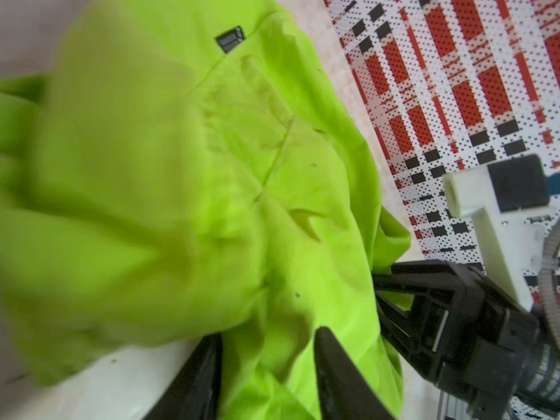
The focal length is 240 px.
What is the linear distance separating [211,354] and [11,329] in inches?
3.54

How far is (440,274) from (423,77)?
14.73 inches

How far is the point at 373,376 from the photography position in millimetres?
182

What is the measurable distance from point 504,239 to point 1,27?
0.988ft

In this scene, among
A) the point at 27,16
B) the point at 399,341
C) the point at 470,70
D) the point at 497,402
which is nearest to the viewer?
the point at 27,16

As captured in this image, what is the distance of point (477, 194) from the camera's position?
15.9cm

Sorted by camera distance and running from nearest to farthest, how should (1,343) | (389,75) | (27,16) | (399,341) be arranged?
1. (1,343)
2. (27,16)
3. (399,341)
4. (389,75)

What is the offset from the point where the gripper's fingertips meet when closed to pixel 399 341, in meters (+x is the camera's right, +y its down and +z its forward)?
(0.092, 0.040, 0.084)

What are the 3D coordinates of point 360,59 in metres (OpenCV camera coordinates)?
(0.153, -0.271, 0.460)

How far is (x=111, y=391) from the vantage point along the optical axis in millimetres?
111

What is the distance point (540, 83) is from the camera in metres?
0.347

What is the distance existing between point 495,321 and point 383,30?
456 mm

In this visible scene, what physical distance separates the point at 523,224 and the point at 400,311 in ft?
0.311

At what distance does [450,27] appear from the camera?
1.234 feet

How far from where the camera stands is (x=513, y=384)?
0.457 ft

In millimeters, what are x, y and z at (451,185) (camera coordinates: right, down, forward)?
(115, -16, 167)

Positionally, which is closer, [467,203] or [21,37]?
[21,37]

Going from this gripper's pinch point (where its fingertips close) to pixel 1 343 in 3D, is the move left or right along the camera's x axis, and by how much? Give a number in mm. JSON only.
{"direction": "left", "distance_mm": 107}

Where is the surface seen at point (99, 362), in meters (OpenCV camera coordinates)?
(-0.088, 0.069, 0.109)

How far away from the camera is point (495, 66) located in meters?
0.366

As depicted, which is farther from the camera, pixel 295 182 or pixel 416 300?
pixel 416 300

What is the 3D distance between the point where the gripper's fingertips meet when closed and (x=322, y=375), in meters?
0.024

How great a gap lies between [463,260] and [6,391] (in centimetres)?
61.1

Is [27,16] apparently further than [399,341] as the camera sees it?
No

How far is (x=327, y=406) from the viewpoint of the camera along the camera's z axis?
77 millimetres

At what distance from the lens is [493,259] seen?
0.554 ft

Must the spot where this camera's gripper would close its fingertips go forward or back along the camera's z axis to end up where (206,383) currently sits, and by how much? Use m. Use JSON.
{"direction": "back", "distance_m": 0.022}
